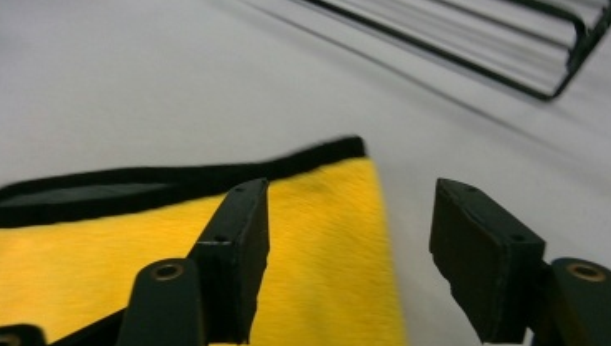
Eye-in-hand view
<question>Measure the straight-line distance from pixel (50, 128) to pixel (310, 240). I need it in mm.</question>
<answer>166</answer>
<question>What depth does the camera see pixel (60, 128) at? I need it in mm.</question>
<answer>209</answer>
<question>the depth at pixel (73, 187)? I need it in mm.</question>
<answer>185</answer>
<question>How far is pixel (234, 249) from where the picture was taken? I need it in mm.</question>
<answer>70</answer>
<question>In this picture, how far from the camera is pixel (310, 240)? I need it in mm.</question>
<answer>154</answer>
